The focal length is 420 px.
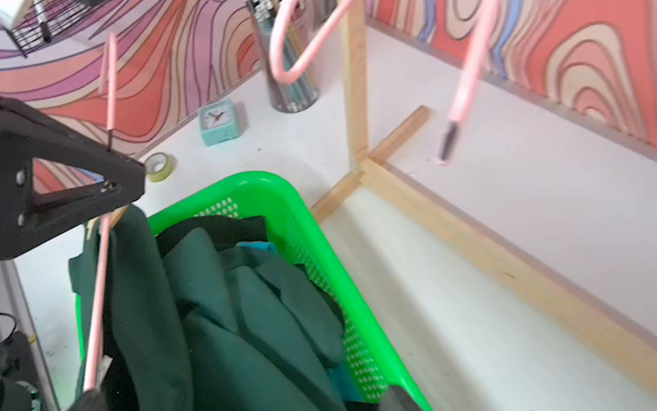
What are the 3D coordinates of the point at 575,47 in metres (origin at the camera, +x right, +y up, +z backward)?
(0.307, 0.191, -0.594)

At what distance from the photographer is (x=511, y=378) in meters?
0.454

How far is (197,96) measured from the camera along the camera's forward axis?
2.446 feet

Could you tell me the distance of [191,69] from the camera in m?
0.706

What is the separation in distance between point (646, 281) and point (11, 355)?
719 millimetres

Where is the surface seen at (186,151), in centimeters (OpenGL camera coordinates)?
(-23.3, 8.3, -64.8)

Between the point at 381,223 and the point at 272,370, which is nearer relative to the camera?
the point at 272,370

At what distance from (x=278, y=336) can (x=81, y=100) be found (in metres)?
0.490

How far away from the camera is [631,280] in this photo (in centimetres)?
49.9

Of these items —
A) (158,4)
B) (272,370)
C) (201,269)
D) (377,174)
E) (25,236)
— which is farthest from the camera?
(158,4)

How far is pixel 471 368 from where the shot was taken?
0.459 metres

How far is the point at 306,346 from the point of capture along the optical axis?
0.358 metres

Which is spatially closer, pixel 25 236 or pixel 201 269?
pixel 25 236

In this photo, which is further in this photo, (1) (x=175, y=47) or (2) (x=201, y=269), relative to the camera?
(1) (x=175, y=47)

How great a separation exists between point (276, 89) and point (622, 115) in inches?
17.80

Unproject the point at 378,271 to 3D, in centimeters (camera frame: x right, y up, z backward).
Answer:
(5.3, -7.1, -51.8)

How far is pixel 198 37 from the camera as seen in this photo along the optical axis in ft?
2.237

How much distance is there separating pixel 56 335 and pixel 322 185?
1.304 feet

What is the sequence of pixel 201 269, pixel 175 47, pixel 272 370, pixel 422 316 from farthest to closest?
1. pixel 175 47
2. pixel 422 316
3. pixel 201 269
4. pixel 272 370

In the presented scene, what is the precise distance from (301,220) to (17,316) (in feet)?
1.361

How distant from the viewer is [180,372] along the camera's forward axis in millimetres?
297

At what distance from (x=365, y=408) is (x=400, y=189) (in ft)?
0.791

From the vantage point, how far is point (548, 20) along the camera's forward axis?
1.960 ft
